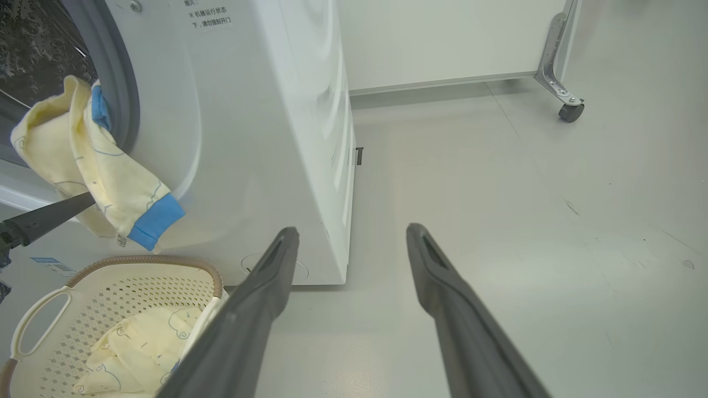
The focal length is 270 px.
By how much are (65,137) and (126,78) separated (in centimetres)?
10.3

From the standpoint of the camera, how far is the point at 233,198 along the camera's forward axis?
0.319m

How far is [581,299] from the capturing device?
43.3 cm

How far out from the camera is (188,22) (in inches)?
7.40

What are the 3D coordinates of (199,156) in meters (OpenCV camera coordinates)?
(-0.157, -0.040, 0.275)

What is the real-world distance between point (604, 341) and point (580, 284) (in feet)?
0.301

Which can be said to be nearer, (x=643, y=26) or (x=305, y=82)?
(x=305, y=82)

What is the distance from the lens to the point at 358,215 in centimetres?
61.2

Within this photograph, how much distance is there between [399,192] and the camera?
0.644m

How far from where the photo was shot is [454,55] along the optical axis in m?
0.745

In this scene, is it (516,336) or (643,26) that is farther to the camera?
(643,26)

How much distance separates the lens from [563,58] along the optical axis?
0.765m

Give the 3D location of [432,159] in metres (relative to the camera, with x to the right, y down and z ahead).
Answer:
(0.203, -0.095, 0.707)

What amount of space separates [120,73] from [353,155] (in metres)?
0.502

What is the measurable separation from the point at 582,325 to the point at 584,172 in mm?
371

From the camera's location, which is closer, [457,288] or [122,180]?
[457,288]

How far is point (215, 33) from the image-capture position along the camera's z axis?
19.3cm

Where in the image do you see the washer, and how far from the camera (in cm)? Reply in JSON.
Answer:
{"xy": [265, 137], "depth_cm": 25.6}
